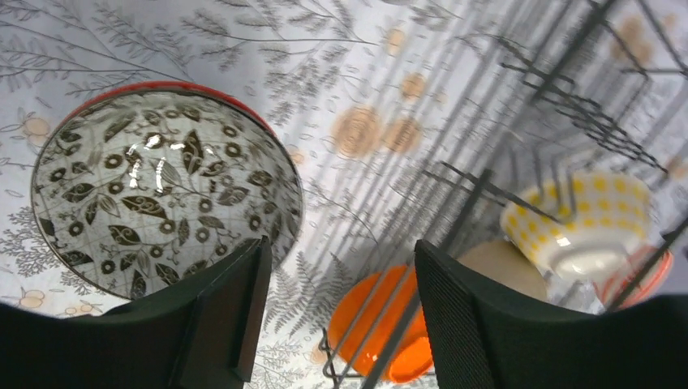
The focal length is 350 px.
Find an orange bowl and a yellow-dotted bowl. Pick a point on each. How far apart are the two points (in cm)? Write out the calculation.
Orange bowl: at (411, 361), depth ≈ 29.2 cm
Yellow-dotted bowl: at (581, 247), depth ≈ 27.9 cm
Gap across the image ≈ 16.6 cm
Depth gap = 29.2 - 27.9 = 1.3 cm
Distance = sqrt(gap across the image^2 + depth gap^2) = sqrt(16.6^2 + 1.3^2) = 16.7 cm
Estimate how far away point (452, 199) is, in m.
0.34
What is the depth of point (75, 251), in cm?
16.4
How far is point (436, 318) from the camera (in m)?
0.11
